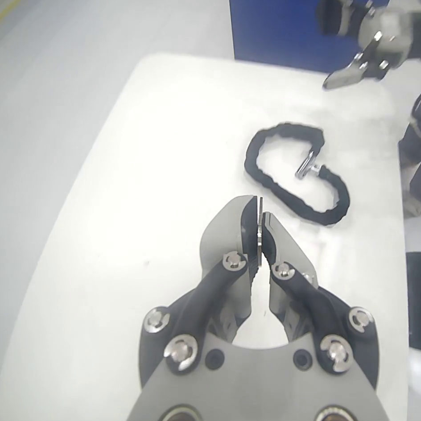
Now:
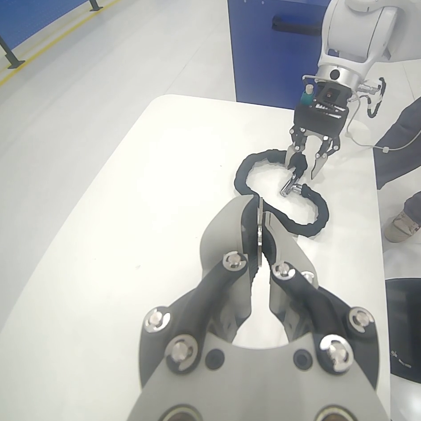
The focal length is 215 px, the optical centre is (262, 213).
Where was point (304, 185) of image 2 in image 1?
[322, 166]
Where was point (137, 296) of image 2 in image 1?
[151, 296]
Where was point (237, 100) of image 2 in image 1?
[236, 57]
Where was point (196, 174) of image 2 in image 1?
[199, 154]
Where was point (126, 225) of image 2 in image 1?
[128, 218]
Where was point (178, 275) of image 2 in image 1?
[192, 271]
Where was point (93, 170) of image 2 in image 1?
[80, 141]
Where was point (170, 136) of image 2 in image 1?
[164, 108]
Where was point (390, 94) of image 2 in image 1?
hidden
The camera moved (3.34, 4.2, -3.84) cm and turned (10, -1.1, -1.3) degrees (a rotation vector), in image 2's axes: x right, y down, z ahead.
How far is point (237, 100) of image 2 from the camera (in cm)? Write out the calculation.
Same point in image 1: (236, 57)
Lens distortion: too large to triangulate
Depth ~ 79.8 cm
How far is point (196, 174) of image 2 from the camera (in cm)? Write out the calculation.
Same point in image 1: (199, 154)
Lens distortion: small
Corrected for the turn = (199, 154) rotated by (-10, 1.1, 1.3) degrees = (206, 192)
Shift in y = 192 - 174 = 18 px
Pixels from centre = 192 - 213 = -21 px
Depth = (focal length * move down - pixels from centre * move ahead) / shift = (215 * 4.2 - (-21) * (-3.84)) / 18 = (903 - 80.64) / 18 = 822.36 / 18 = 45.7 cm
